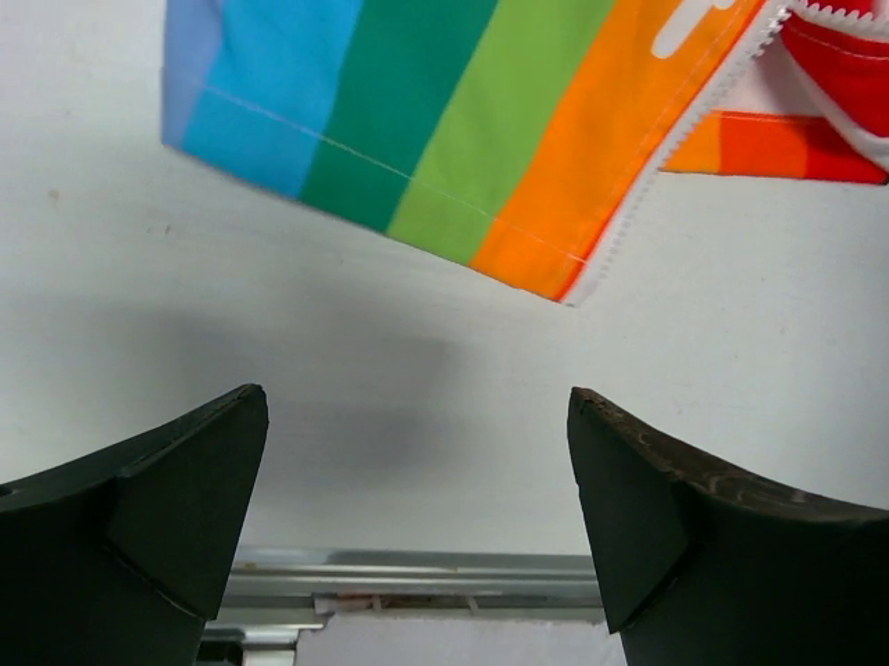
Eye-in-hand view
Straight-line range from the fingertips to the white zipper teeth at 681,131: 133 mm.
